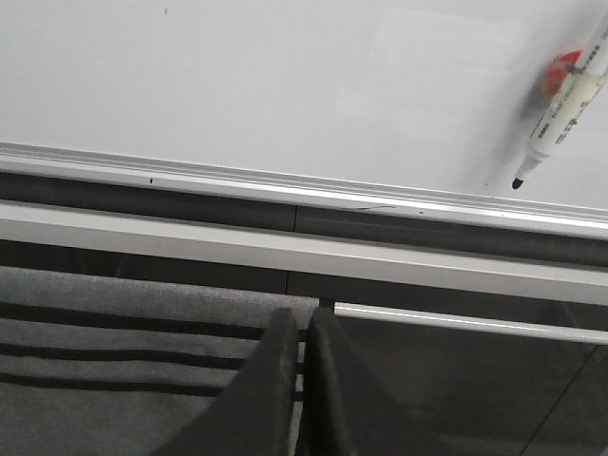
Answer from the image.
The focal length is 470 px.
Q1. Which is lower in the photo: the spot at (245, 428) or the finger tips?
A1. In the photo, the spot at (245, 428) appears lower than the finger tips.

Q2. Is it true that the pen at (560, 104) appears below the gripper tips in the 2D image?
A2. No.

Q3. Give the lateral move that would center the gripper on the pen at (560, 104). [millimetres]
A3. Roughly 127 mm right.

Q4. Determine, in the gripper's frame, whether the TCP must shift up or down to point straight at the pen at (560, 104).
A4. You'd move up.

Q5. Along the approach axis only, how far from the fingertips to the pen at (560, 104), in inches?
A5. Around 5.3 in forward.

